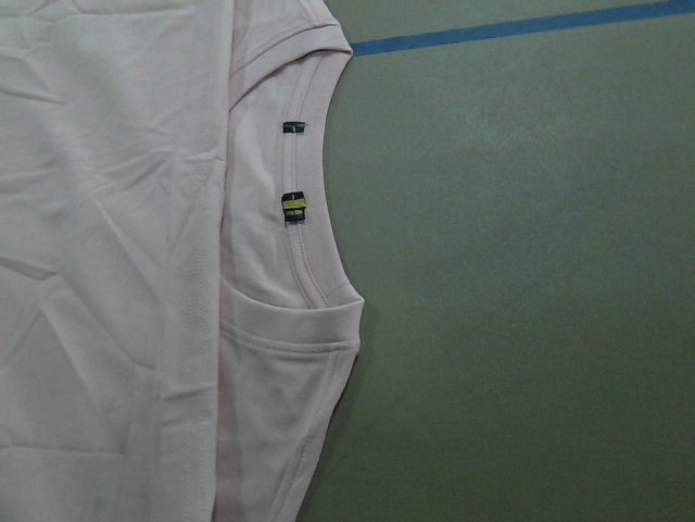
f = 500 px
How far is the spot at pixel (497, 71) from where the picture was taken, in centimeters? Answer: 28.3
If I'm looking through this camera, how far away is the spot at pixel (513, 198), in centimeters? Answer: 25.5
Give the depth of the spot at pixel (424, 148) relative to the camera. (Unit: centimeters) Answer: 27.2
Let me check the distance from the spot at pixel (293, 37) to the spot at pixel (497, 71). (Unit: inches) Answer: 4.9
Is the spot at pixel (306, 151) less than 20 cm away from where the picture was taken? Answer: nope
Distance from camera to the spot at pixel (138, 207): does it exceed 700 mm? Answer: nope
